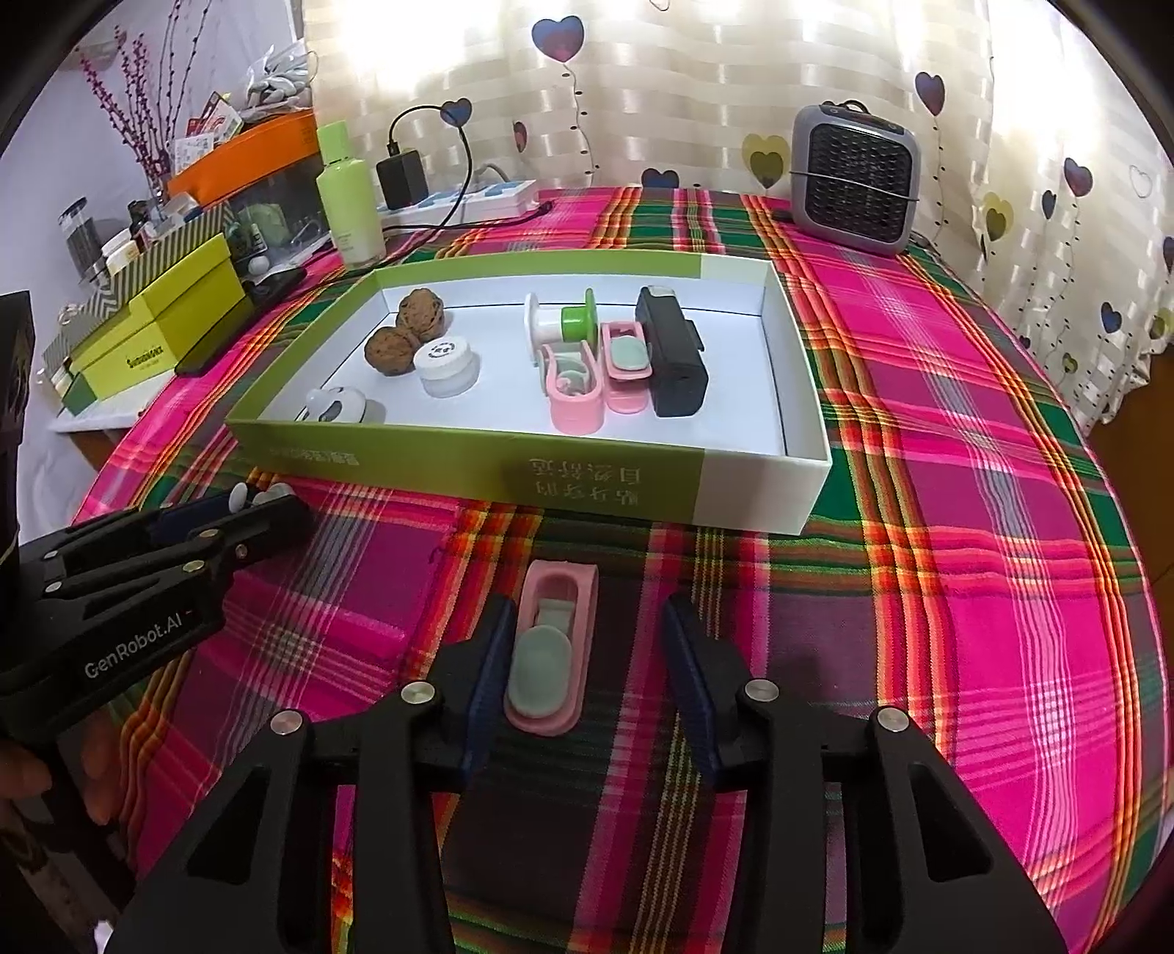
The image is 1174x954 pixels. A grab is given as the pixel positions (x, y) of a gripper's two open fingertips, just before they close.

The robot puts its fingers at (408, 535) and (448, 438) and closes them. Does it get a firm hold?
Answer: Yes

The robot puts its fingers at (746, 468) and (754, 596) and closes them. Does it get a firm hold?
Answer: No

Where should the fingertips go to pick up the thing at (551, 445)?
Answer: [[726, 370], [835, 386]]

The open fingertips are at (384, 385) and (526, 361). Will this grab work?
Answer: No

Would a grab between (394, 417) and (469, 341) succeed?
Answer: Yes

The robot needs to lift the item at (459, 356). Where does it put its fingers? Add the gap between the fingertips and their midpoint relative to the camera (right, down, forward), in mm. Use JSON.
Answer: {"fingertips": [[402, 396], [497, 360]], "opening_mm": 48, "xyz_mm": [-63, -54, 202]}

